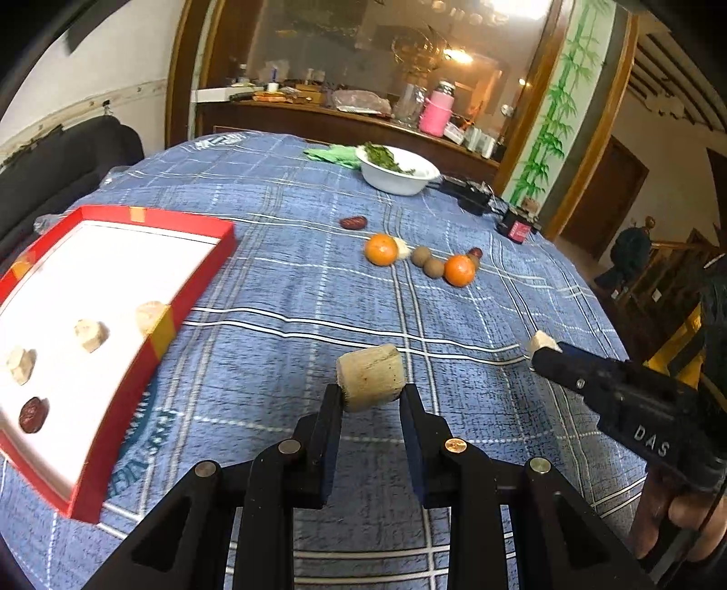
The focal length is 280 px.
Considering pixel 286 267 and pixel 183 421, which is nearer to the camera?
pixel 183 421

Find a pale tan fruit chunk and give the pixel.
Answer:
(370,376)

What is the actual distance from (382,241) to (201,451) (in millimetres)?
232

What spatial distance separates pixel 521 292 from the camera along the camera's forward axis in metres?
0.320

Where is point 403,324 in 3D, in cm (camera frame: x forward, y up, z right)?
(22.6, -0.2, 3.1)

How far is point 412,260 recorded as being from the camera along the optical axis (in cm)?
29.6

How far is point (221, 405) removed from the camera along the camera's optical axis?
14.3 centimetres

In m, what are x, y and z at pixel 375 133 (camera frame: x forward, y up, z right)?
(0.699, 0.568, 0.033)

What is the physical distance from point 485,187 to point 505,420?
0.457 metres

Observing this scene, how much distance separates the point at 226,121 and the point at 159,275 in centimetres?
100.3

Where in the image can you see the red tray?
(196, 282)

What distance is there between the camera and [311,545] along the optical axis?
103 millimetres

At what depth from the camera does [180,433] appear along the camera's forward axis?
12.3 centimetres

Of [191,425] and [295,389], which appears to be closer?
[191,425]

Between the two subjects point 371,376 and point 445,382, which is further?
point 445,382

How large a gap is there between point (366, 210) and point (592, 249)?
439.7 centimetres

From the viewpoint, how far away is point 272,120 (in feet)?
2.388

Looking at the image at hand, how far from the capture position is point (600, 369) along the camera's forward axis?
11.3 centimetres

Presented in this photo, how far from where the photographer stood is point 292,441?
0.267 feet
